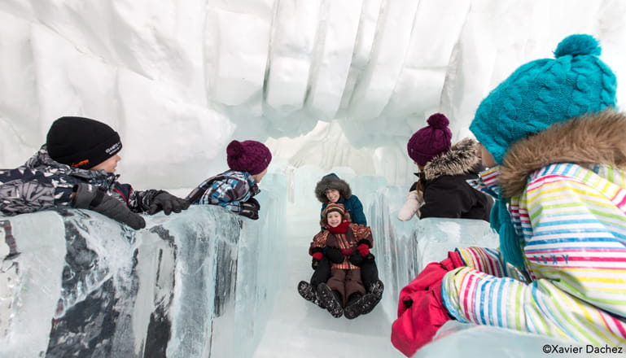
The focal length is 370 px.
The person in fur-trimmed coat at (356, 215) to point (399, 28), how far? About 3.9 feet, straight-line.
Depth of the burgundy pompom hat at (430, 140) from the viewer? Maybe 6.0 feet.
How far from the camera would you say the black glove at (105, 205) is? Its depth is about 3.2 feet.
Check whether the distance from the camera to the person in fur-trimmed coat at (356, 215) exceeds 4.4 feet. yes
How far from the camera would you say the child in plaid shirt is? Its depth is about 5.7 feet.
